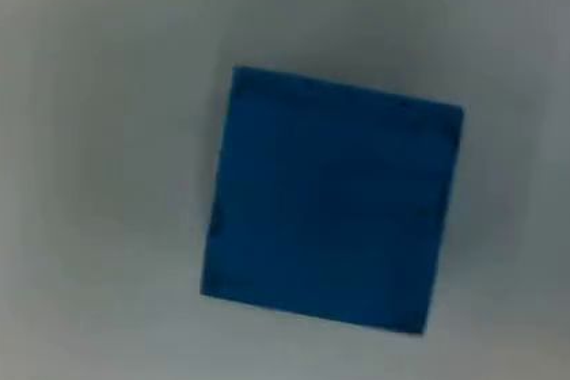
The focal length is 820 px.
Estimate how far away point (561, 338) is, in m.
0.227
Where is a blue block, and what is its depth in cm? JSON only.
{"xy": [335, 171], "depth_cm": 17.6}
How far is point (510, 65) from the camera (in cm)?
22.1
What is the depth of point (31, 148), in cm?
22.5
